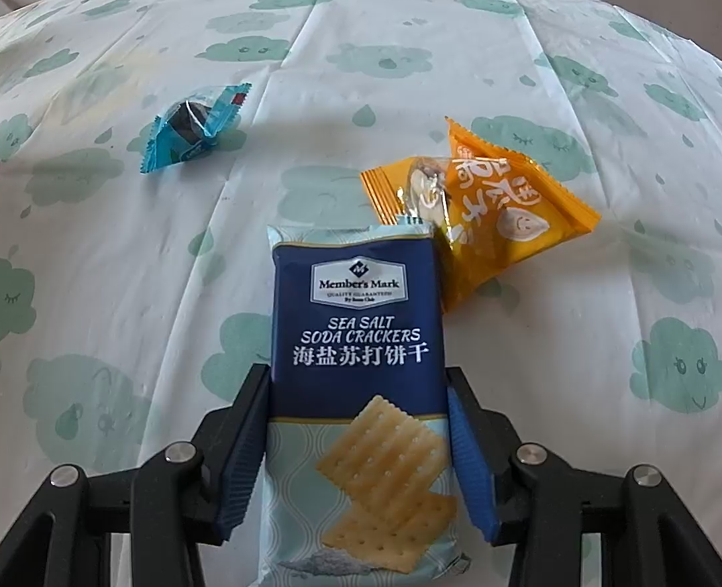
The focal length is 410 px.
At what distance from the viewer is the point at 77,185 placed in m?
0.167

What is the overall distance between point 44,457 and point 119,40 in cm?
32.3

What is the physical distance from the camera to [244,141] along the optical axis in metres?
0.181

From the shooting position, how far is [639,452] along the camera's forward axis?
0.377 ft

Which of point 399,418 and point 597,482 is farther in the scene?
point 399,418

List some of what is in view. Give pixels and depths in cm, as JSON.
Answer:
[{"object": "blue wrapped sweet", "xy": [193, 127], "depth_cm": 15.7}, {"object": "orange packet", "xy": [495, 206], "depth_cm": 12.9}, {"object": "navy soda-cracker packet", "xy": [360, 332], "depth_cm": 11.8}, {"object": "cloud-print tablecloth", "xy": [97, 273], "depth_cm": 14.4}]

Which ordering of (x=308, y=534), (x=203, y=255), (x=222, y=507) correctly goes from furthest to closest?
(x=203, y=255) > (x=308, y=534) > (x=222, y=507)

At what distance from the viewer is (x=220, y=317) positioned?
5.41 inches

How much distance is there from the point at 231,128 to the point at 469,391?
0.542ft

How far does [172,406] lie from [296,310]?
0.054 metres

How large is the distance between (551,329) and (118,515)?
0.473 ft

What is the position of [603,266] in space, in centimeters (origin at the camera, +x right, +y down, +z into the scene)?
(10.4, -1.0, 15.2)

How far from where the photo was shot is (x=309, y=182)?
169 millimetres

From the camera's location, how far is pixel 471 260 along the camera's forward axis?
13.2 cm

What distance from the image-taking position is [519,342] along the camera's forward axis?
0.446 ft

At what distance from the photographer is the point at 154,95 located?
0.203 meters

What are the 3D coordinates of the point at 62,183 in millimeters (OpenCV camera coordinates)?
(-159, -56, 169)

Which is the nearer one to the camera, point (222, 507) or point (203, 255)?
point (222, 507)
